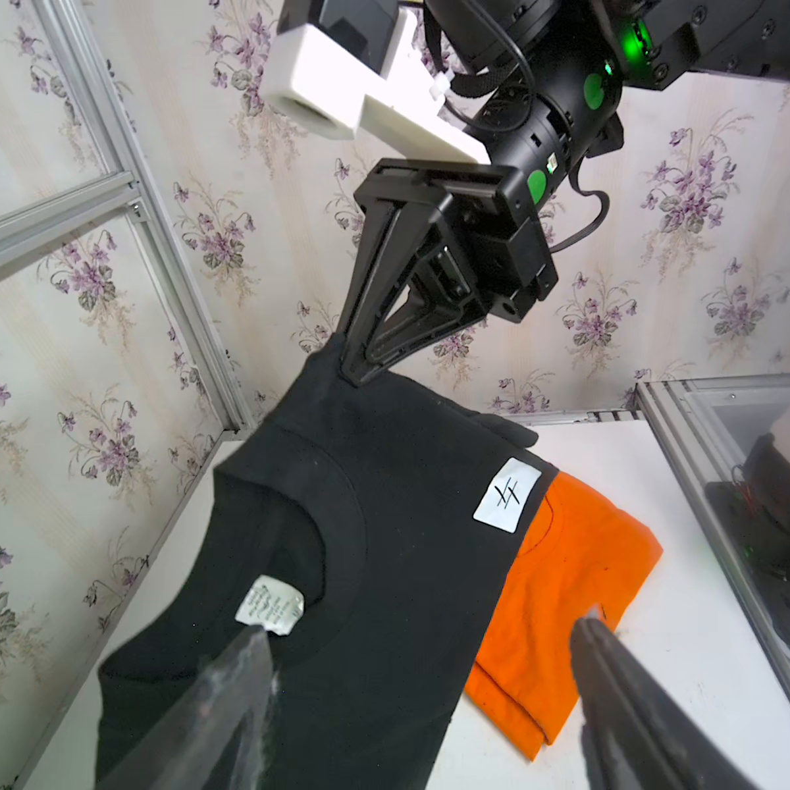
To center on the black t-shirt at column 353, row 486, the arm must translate left.
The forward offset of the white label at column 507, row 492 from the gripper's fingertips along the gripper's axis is 4.6 in.
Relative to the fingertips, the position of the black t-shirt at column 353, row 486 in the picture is higher.
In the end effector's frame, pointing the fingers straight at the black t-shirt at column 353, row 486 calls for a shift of 1.2 in left and 1.2 in down.
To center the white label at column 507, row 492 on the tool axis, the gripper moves 1.6 in right and 2.3 in down.
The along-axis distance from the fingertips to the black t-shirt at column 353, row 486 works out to 3.5 in.
